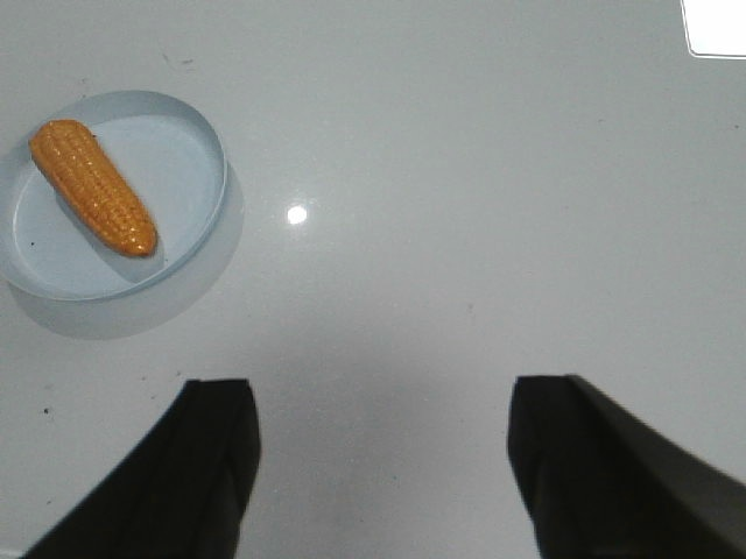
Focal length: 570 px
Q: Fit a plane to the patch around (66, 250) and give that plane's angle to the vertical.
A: 89°
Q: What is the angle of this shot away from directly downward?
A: 24°
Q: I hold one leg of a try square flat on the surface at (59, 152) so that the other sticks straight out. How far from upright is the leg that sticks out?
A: 6°
